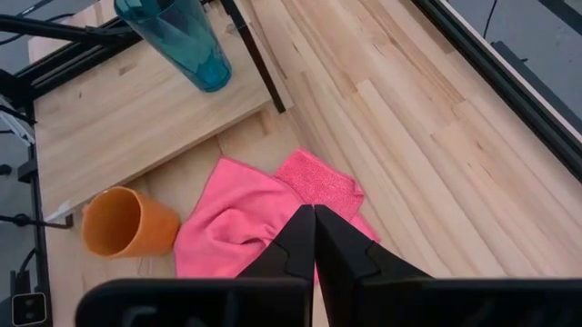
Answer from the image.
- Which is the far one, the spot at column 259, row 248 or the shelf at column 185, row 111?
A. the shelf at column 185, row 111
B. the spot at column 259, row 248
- A
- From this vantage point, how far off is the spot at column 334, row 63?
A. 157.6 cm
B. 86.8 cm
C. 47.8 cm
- C
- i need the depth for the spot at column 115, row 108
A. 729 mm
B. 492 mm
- B
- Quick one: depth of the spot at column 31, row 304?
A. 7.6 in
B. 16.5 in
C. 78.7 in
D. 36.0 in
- B
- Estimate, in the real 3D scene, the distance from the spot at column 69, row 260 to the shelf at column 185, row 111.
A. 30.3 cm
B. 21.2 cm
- A
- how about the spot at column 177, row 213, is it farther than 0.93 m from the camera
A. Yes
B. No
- B
